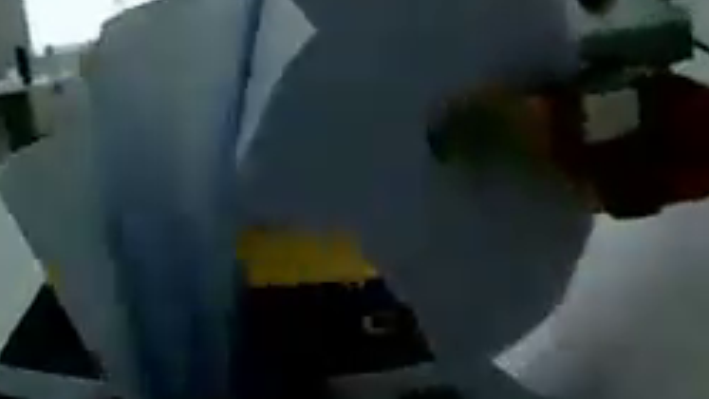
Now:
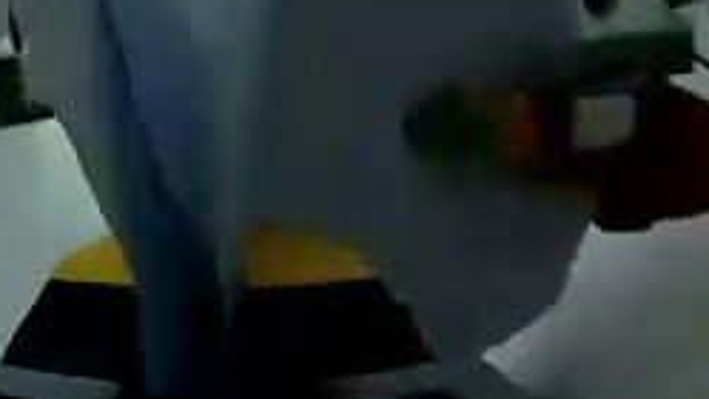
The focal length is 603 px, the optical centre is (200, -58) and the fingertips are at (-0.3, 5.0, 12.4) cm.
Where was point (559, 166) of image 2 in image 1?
[567, 163]
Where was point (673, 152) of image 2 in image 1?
[678, 138]
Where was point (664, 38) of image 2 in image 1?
[663, 29]
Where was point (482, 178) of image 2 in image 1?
[499, 180]
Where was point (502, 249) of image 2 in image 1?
[516, 247]
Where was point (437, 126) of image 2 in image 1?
[455, 136]
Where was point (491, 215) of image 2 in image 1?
[506, 214]
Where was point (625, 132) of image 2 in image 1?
[631, 123]
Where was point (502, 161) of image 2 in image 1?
[519, 161]
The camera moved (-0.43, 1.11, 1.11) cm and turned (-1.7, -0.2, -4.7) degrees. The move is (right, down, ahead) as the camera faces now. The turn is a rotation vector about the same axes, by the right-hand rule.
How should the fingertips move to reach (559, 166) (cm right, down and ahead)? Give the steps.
In image 1: (567, 163)
Lens distortion: too large to triangulate
Depth by eye ≈ 21.4 cm
Right of the camera ≈ 15.6 cm
Down from the camera ≈ 9.7 cm
From the fingertips = (right, down, depth) − fingertips = (15.6, 9.7, 21.4) − (-0.3, 5.0, 12.4) = (15.9, 4.7, 9.0) cm
Between the fingers? no
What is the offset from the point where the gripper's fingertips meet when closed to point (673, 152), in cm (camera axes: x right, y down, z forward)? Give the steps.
In image 1: (678, 138)
Lens distortion: too large to triangulate
Depth by eye ≈ 22.2 cm
Right of the camera ≈ 24.1 cm
Down from the camera ≈ 10.7 cm
From the fingertips = (right, down, depth) − fingertips = (24.1, 10.7, 22.2) − (-0.3, 5.0, 12.4) = (24.4, 5.7, 9.8) cm
Between the fingers? no
